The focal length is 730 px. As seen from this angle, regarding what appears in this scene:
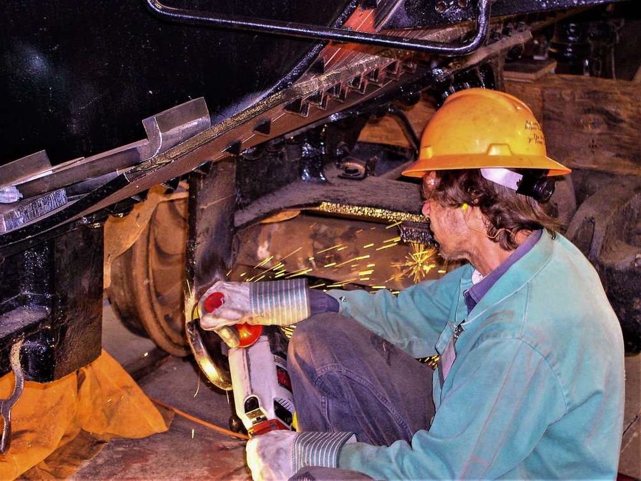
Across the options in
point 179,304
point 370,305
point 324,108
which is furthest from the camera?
point 179,304

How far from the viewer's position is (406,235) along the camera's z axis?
295cm

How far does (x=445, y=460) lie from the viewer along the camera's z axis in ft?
5.98

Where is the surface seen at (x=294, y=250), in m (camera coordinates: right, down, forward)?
(-0.12, 0.05, 3.30)

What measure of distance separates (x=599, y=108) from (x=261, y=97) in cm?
197

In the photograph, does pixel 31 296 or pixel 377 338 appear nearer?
pixel 31 296

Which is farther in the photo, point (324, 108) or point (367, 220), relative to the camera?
point (367, 220)

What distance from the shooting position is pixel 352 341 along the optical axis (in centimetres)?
245

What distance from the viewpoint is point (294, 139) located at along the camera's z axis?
3021mm

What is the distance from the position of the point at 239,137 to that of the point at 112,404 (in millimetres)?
1687

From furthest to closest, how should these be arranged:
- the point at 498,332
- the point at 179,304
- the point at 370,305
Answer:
the point at 179,304
the point at 370,305
the point at 498,332

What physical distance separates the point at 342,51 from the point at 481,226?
66 cm

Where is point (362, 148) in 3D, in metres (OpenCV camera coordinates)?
(0.25, -0.53, 4.21)

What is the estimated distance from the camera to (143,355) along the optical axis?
12.8 ft

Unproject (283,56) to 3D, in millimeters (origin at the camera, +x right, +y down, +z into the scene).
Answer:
(-106, -534, 2103)

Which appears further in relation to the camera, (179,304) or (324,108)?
(179,304)

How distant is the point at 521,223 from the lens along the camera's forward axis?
6.61 feet

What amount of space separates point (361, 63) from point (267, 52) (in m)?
0.32

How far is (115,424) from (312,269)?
111 centimetres

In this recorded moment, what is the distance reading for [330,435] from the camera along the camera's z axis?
215cm

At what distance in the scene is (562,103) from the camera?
137 inches

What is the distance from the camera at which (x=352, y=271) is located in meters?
3.22

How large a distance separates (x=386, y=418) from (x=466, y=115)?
0.97m
